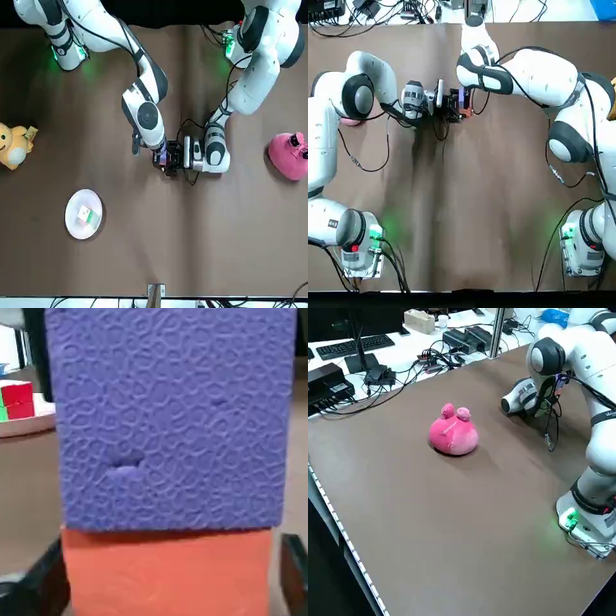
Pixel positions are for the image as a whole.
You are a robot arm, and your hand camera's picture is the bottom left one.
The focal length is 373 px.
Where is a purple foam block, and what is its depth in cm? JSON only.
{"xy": [172, 410], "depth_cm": 9.6}
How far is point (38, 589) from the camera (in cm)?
10.7
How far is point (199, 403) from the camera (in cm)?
9.5
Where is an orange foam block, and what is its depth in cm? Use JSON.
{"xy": [168, 587], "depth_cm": 10.8}
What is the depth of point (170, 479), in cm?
9.9
